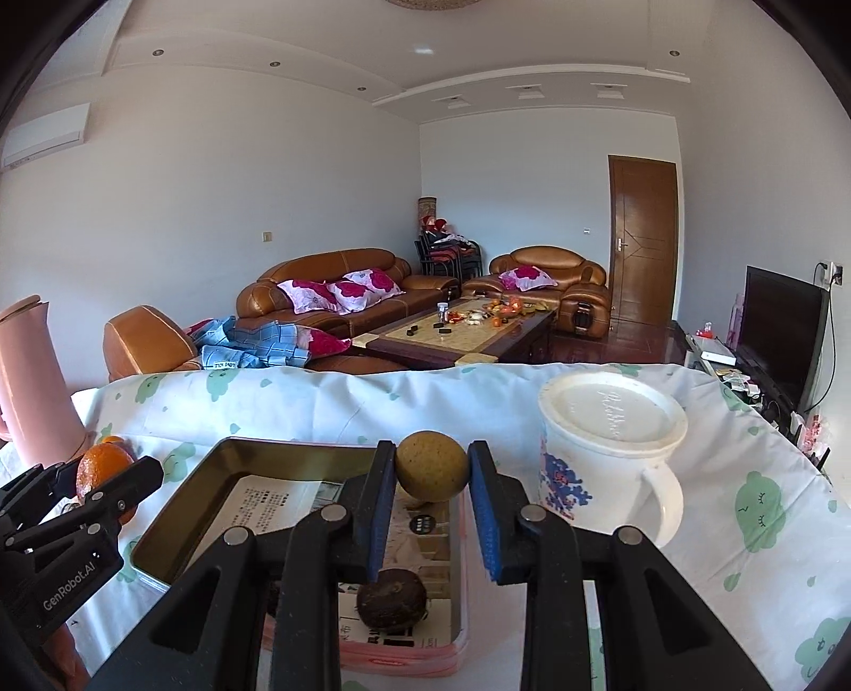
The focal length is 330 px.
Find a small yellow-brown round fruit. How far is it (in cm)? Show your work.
Position in the image: (432, 466)
Opposite edges: (432, 431), (432, 502)
Span in the image = 502 - 431 = 71 px
True span ~ 2.5 cm
Distance = focal length * true span / span in the image = 330 * 2.5 / 71 = 11.6 cm
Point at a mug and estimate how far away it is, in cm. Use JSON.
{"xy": [612, 432], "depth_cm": 16.0}
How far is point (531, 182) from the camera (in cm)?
354.2
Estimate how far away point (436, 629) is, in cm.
13.5
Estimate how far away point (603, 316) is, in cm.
276.6
